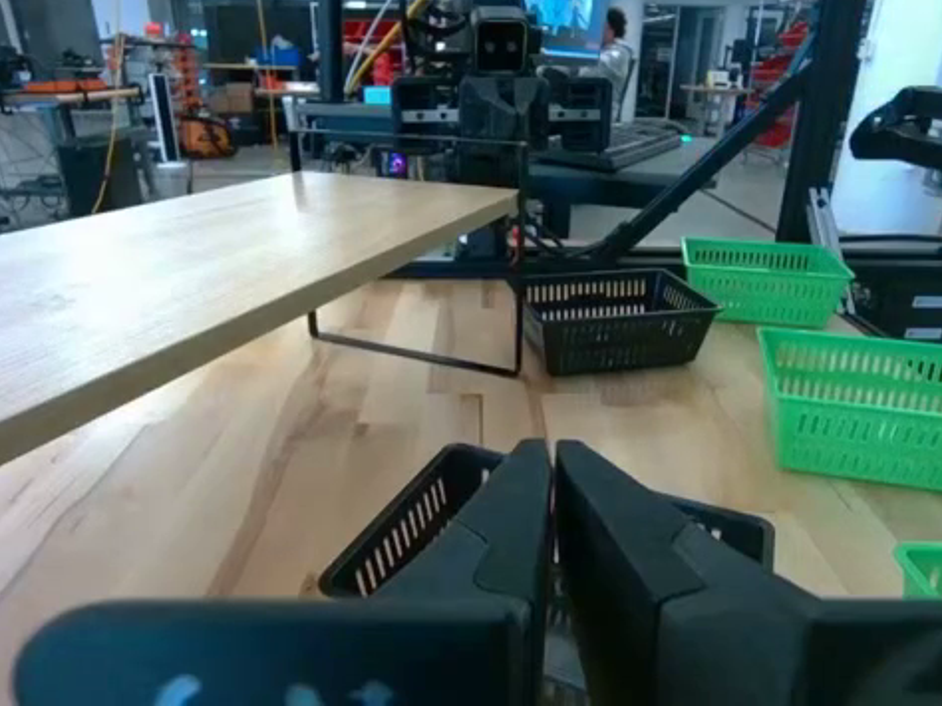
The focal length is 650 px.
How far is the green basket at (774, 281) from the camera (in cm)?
61.3
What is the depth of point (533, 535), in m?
0.07
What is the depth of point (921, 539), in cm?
30.9
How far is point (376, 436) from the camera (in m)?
0.38
